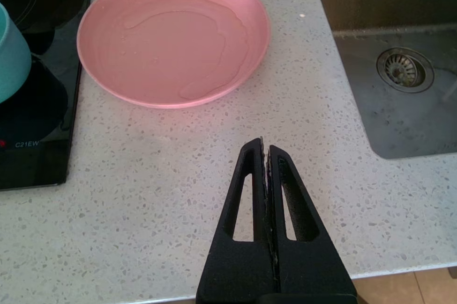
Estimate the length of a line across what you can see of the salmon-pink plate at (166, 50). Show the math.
Real size ≈ 19.5 cm
Opposite edges: (78, 50), (265, 50)
Size in pixels = 265 - 78 = 187 px
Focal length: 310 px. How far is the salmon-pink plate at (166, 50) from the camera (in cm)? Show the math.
Depth = focal length × real size / size in pixels = 310 × 19.5 / 187 = 32.3 cm
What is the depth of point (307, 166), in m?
0.29
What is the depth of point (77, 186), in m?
0.28
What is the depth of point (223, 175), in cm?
28.8
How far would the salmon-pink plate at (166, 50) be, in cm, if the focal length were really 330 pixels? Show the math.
Depth = focal length × real size / size in pixels = 330 × 19.5 / 187 = 34.4 cm
